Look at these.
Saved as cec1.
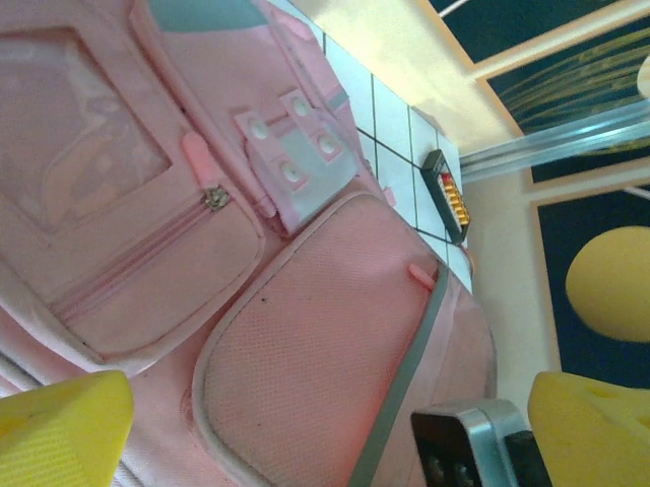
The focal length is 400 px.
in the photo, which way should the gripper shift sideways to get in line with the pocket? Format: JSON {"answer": "left"}
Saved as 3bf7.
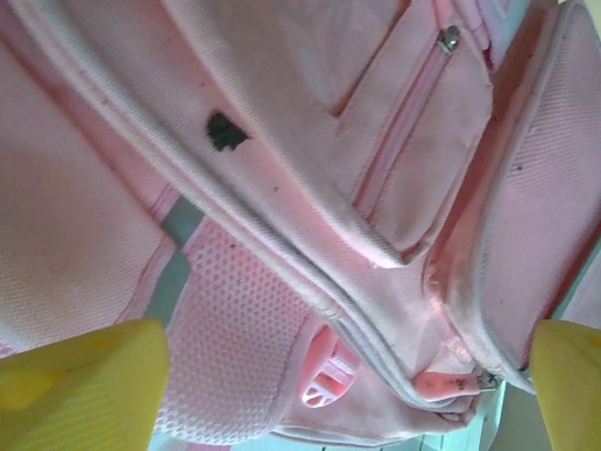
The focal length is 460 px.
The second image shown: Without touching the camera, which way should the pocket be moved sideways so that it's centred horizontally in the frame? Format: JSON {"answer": "left"}
